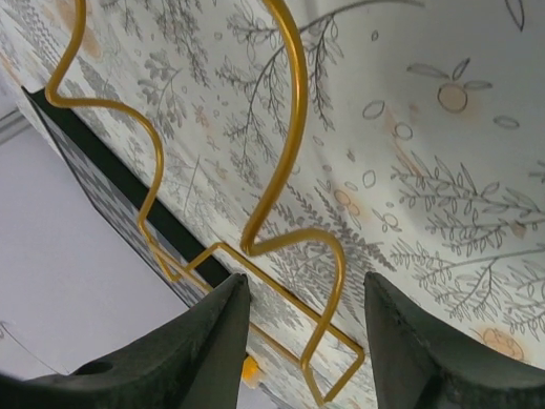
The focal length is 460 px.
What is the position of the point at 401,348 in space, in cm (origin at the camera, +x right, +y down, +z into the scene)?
(2.5, 2.8, 8.5)

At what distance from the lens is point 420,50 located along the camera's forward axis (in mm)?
109

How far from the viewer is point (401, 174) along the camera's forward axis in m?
0.144

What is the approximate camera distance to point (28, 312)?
2.859ft

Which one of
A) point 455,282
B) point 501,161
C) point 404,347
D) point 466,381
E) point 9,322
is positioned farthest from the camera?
point 9,322

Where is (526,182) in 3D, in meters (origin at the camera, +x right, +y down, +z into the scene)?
(0.064, -0.006, 0.109)

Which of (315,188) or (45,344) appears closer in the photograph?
(315,188)

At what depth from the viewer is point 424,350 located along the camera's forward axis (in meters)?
0.078

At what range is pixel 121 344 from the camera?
919mm

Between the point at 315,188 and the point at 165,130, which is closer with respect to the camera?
the point at 315,188

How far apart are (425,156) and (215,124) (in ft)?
0.413

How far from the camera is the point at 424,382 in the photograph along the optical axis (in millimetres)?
68

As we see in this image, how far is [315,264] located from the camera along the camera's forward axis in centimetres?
25.2

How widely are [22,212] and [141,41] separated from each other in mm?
778

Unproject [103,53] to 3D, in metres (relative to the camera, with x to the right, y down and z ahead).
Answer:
(-0.101, -0.091, 0.286)

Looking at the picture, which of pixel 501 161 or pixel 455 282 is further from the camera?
pixel 455 282

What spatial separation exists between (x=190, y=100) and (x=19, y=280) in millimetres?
792

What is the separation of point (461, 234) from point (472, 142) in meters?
0.038

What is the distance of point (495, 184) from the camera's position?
0.384 ft

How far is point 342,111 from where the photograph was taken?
147 millimetres

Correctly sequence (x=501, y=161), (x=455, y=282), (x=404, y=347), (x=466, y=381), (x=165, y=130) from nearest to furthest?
(x=466, y=381) → (x=404, y=347) → (x=501, y=161) → (x=455, y=282) → (x=165, y=130)

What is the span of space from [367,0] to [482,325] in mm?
124

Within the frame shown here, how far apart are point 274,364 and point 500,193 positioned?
55.2cm
